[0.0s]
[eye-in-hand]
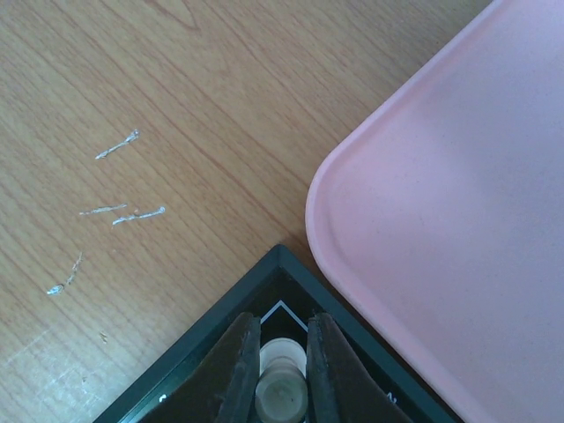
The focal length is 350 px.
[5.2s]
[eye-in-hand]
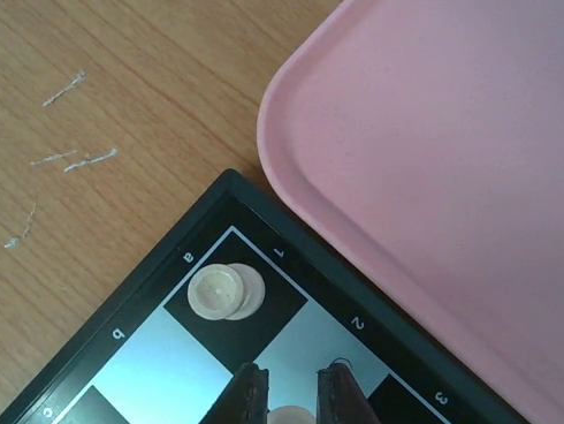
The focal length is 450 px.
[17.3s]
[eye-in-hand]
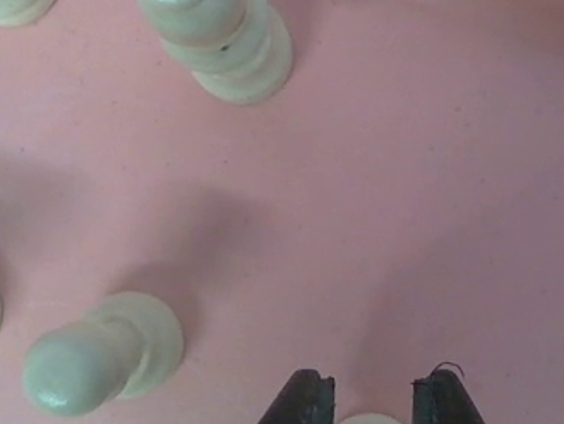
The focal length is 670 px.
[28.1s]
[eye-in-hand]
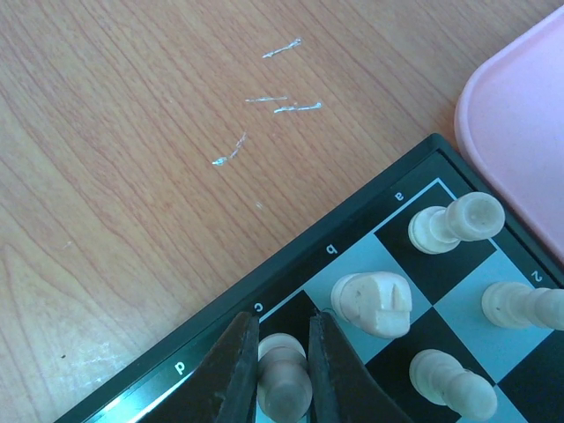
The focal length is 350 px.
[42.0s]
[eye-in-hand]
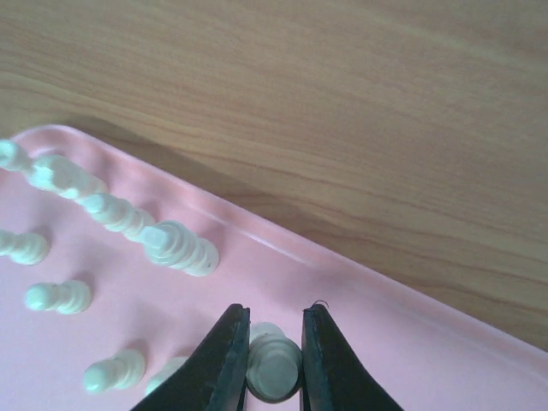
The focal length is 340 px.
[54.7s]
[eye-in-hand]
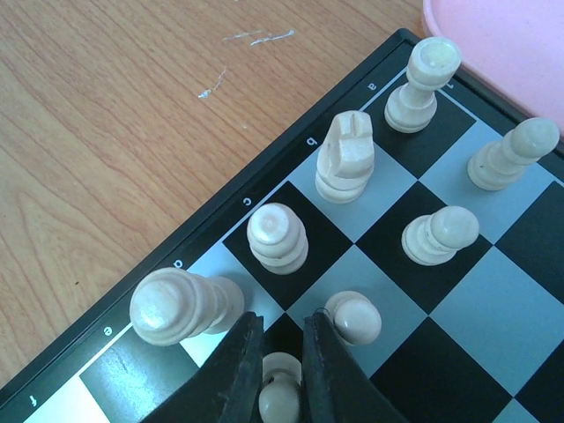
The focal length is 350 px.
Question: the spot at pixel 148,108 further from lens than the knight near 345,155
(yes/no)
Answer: Yes

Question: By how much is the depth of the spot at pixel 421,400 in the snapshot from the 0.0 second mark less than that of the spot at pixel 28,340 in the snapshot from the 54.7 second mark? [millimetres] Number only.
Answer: 21

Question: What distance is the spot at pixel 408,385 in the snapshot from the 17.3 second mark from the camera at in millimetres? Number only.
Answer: 107

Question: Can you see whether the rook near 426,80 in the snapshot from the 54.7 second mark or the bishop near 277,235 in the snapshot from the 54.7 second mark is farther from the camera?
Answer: rook

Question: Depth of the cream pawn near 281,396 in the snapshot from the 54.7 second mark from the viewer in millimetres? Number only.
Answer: 82

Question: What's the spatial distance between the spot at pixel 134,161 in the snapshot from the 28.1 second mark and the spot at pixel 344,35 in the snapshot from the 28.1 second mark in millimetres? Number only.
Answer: 109

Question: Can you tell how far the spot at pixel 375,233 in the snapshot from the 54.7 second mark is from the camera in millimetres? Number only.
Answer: 115

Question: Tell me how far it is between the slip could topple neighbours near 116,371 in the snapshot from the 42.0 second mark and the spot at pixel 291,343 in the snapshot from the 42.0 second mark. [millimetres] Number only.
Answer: 88

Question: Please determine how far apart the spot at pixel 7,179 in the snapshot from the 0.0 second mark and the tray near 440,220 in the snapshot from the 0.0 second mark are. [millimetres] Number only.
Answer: 170

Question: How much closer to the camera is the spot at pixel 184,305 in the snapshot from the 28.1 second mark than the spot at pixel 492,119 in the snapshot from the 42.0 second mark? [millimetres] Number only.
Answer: 39

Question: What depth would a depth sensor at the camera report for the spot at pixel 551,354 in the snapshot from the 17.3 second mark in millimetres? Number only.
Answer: 103

